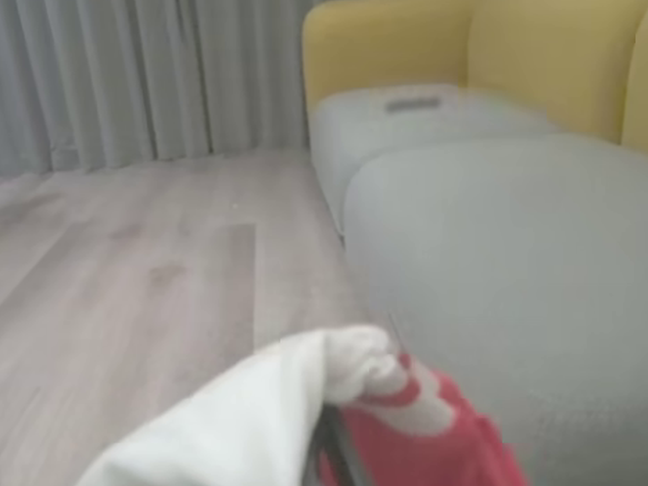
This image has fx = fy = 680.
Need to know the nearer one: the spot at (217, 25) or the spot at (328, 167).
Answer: the spot at (328, 167)
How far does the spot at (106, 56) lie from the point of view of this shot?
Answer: Estimated at 3.54 metres.
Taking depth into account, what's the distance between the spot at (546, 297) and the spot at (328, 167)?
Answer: roughly 1.46 metres
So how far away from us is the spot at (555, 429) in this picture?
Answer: 0.59 metres, roughly.
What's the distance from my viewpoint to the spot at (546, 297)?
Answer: Maybe 0.75 metres.
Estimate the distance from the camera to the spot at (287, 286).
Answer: About 1.81 metres from the camera.
